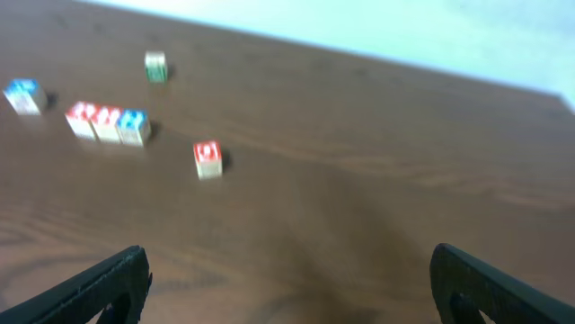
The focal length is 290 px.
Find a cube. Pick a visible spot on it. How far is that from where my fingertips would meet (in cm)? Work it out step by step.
Where the fingertips would meet: at (284, 268), depth ≈ 9.5 cm
Cube: at (207, 148), depth ≈ 35.7 cm
Forward = object depth − fingertip depth = 35.7 − 9.5 = 26.2 cm
Right of the fingertips ≈ -9.5 cm
Down from the fingertips ≈ -4.9 cm
Straight-line distance = √(forward² + right² + down²) = √(26.2² + (-9.5)² + (-4.9)²) = 28.3 cm
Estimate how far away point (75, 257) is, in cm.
28.3
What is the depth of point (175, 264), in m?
0.291
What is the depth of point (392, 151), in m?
0.442
